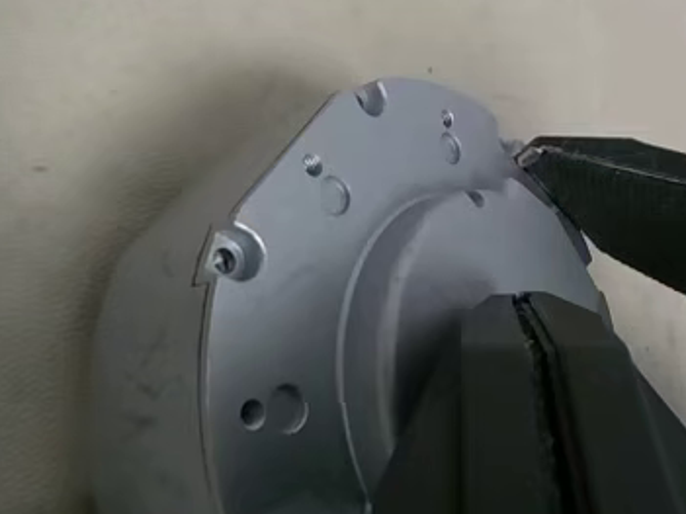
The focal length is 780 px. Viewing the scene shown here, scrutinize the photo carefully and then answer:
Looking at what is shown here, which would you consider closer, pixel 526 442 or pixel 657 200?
pixel 526 442

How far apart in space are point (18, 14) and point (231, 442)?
6.5 cm

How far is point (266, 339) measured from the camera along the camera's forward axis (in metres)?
0.088

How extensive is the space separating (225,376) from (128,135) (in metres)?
0.045

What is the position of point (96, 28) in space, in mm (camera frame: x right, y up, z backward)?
(-35, 33, -113)

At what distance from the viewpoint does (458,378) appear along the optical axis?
0.078 meters

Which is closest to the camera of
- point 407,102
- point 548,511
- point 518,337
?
point 548,511

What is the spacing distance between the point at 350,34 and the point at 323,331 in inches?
2.99

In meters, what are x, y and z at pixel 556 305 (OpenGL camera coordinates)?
(0.026, -0.006, -0.092)

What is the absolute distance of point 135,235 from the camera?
0.350 feet

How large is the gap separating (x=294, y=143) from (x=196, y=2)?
0.128 ft

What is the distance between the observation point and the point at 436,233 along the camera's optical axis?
10.9 centimetres

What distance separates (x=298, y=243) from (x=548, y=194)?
0.199ft

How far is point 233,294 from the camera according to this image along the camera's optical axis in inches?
3.41

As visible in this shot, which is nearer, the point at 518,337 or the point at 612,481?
the point at 612,481

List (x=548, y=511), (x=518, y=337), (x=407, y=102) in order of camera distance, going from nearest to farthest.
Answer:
(x=548, y=511) < (x=518, y=337) < (x=407, y=102)

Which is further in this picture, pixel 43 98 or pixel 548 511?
pixel 43 98

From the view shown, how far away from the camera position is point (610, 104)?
237mm

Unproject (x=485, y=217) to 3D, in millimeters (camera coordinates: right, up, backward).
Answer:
(22, 6, -119)

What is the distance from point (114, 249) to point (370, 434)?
0.137 feet

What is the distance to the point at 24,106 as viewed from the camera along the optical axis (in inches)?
4.09

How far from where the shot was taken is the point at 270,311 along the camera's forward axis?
0.090 metres

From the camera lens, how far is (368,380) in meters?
0.096
